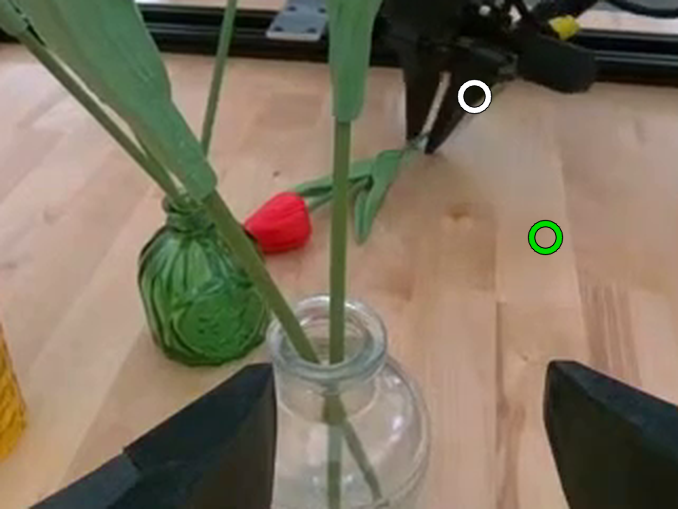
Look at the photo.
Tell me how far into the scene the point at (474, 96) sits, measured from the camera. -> 46.3 centimetres
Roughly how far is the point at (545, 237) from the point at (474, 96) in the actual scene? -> 10.8 centimetres
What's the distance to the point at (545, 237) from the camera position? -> 43.4 centimetres
